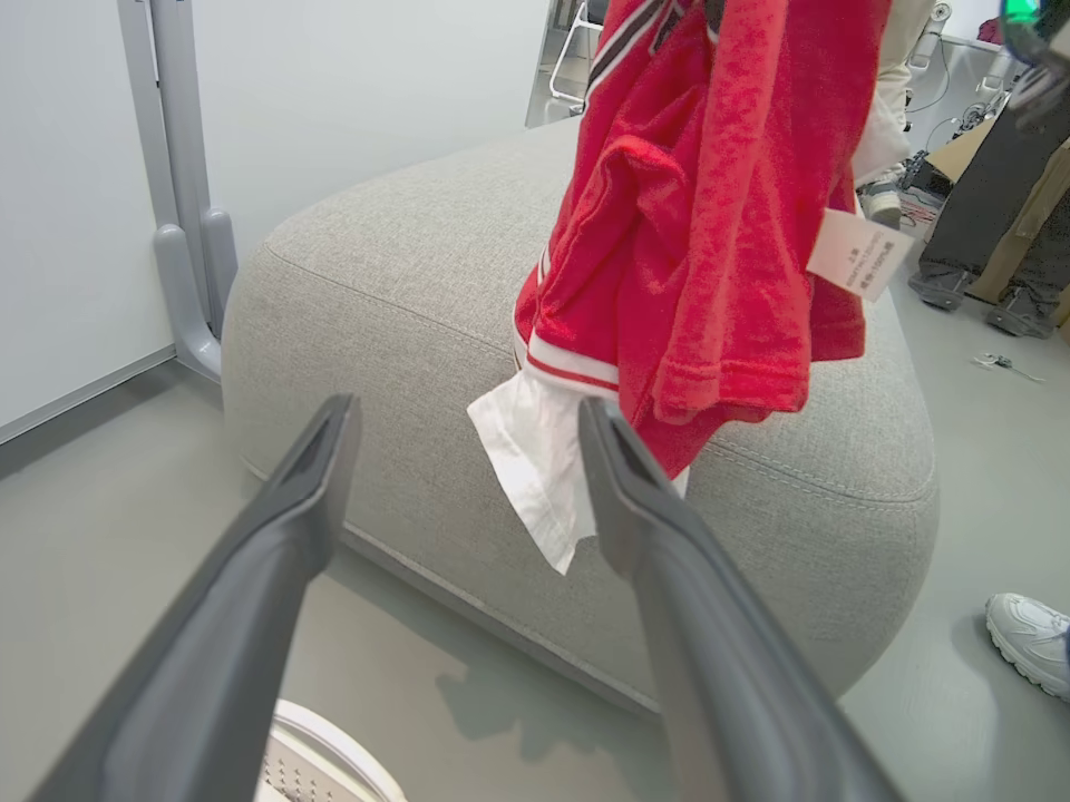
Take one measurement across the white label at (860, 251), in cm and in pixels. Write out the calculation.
Real size ≈ 3.1 cm
Edges: (819, 230), (895, 270)
Apparent size = √((895 − 819)² + (270 − 230)²) = 86 px
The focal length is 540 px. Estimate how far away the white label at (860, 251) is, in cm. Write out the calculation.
Depth = focal length × real size / apparent size = 540 × 3.1 / 86 = 19.5 cm
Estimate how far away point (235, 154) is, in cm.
70.1
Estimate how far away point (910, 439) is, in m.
0.335
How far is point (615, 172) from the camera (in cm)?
20.7
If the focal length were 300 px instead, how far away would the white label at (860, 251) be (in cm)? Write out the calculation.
Depth = focal length × real size / apparent size = 300 × 3.1 / 86 = 10.8 cm
